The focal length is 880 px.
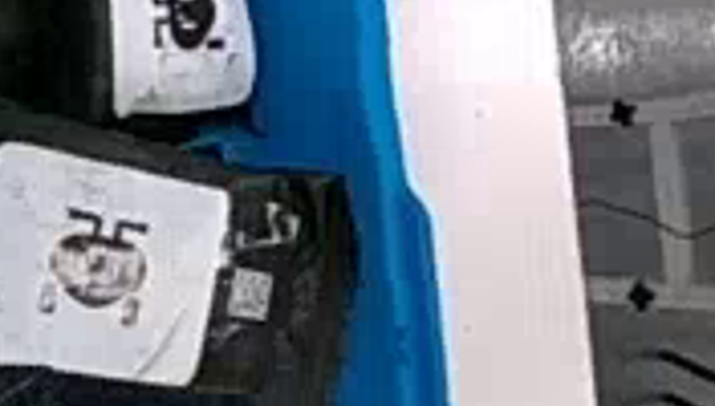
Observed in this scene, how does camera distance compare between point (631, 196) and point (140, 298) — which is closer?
point (140, 298)

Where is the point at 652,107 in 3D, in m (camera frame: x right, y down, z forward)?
(0.418, -0.137, 1.228)

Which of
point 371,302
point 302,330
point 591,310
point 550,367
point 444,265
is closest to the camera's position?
point 302,330

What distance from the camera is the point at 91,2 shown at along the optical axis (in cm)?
26.1

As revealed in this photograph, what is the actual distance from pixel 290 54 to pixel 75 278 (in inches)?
4.66

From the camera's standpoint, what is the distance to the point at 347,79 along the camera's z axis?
30.1cm

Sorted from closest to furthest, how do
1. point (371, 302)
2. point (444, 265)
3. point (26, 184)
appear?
point (26, 184) → point (371, 302) → point (444, 265)

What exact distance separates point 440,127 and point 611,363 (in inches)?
60.18

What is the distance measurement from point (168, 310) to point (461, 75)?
223mm

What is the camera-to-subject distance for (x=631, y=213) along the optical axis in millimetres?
1844

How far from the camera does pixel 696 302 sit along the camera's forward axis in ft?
4.066

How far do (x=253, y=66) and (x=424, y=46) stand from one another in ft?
0.407

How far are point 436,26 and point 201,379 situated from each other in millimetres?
222

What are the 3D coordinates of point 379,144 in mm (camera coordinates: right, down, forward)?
(8, -21, 301)

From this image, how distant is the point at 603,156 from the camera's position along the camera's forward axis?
179.4 centimetres

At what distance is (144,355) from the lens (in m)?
0.250

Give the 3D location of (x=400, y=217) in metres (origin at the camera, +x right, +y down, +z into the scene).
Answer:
(0.015, 0.004, 0.306)

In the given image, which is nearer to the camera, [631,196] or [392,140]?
[392,140]

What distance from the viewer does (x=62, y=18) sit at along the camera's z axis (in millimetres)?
267

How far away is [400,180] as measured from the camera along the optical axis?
12.04 inches

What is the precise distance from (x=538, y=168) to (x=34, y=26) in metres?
0.282

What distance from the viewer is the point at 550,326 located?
475 millimetres

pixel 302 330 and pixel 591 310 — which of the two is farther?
pixel 591 310
